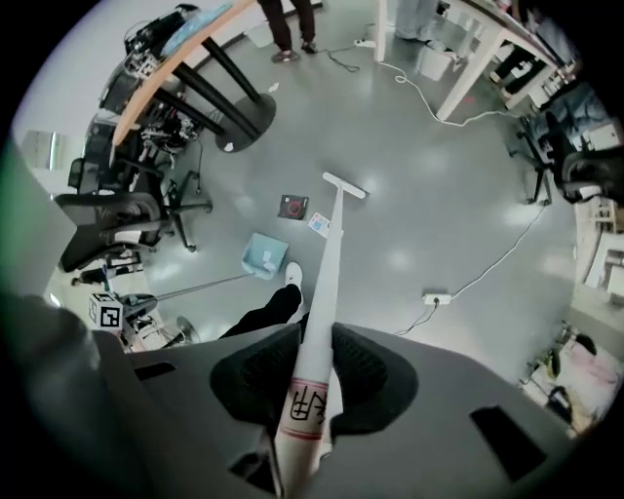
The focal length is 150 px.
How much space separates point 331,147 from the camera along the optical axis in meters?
0.797

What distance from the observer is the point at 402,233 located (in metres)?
0.766

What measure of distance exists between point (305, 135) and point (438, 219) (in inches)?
38.50

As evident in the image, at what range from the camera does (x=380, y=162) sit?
749 mm

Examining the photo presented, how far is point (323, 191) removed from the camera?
2.745 ft

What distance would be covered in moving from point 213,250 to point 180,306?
0.934 meters

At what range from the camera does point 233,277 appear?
1025 mm

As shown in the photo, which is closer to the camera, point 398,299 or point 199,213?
point 398,299

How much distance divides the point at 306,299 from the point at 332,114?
1244 mm

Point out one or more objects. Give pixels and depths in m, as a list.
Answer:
- white broom handle (317, 332): 0.104 m
- power strip (436, 299): 0.717 m

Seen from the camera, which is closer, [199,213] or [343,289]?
[343,289]

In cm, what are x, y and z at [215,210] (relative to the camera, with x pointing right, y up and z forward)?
(-77.1, 31.5, 101.1)

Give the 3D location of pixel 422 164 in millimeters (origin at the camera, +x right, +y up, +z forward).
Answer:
(652, 518, 694)

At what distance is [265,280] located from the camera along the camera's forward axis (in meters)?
0.967

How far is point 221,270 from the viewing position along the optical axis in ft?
3.430

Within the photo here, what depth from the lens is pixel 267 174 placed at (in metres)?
0.898

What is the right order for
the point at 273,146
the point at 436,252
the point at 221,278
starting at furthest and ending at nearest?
the point at 221,278
the point at 273,146
the point at 436,252

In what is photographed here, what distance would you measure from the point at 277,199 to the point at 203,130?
1.214 meters
